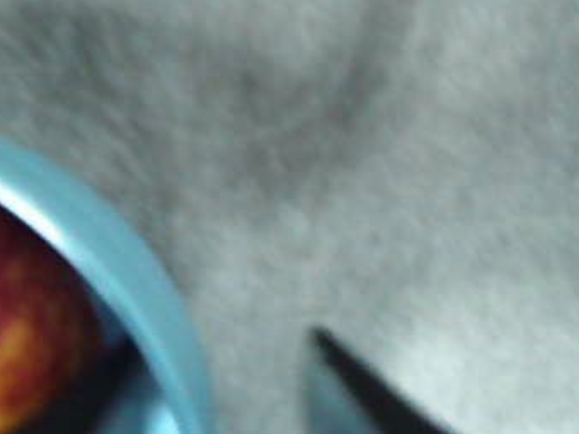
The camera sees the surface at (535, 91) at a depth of 0.14 meters.
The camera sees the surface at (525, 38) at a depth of 0.14 meters.
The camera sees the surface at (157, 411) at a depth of 0.14 meters.
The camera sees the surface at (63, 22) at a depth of 0.15 meters.
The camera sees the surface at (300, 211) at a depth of 0.15 meters.
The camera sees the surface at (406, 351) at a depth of 0.16 meters.
